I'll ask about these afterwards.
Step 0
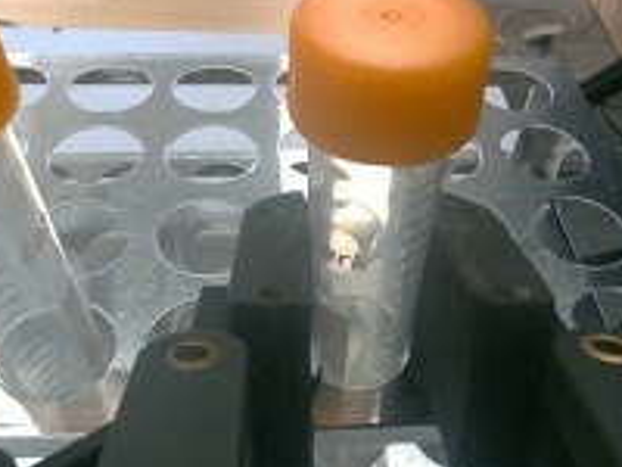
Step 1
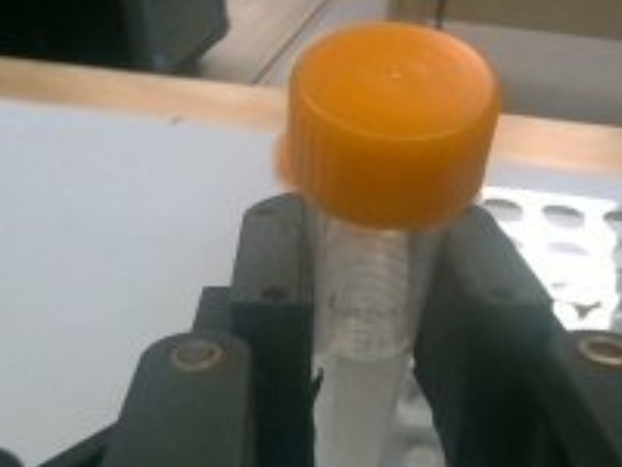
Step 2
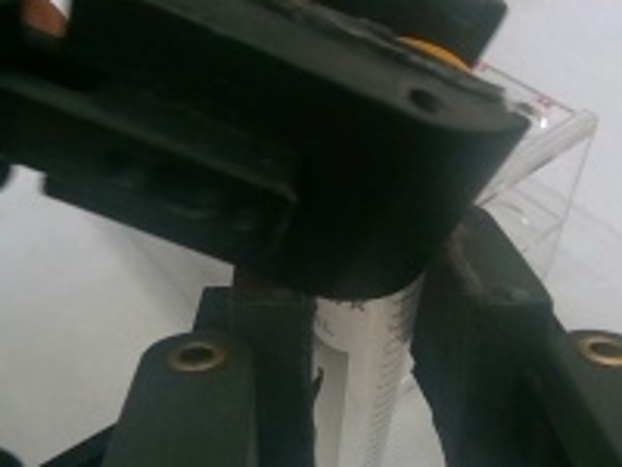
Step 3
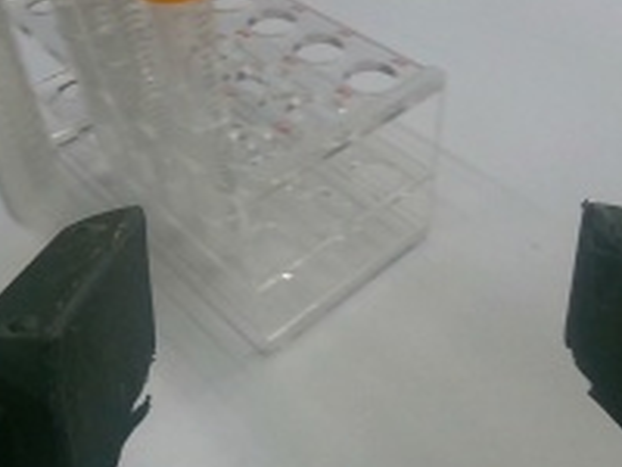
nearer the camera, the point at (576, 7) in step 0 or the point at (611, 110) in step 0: the point at (611, 110) in step 0
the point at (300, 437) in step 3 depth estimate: 20.5 cm
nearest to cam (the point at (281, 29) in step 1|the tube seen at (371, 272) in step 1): the tube seen at (371, 272) in step 1
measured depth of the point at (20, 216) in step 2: 27.1 cm
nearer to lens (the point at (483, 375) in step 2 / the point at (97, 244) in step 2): the point at (483, 375) in step 2
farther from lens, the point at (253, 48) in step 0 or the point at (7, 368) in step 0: the point at (253, 48) in step 0
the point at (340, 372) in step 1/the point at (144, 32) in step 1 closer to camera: the point at (340, 372) in step 1
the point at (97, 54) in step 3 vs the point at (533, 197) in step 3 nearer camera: the point at (97, 54) in step 3
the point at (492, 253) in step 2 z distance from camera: 8.3 cm
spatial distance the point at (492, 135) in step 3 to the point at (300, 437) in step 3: 16.4 cm
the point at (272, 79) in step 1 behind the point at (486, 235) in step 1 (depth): 198.6 cm
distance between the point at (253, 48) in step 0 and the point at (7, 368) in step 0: 24.6 cm
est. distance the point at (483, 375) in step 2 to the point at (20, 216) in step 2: 23.9 cm
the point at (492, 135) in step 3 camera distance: 29.9 cm
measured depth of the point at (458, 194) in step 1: 6.9 cm
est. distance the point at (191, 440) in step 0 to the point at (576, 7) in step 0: 202.3 cm
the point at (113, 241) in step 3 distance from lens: 8.8 cm
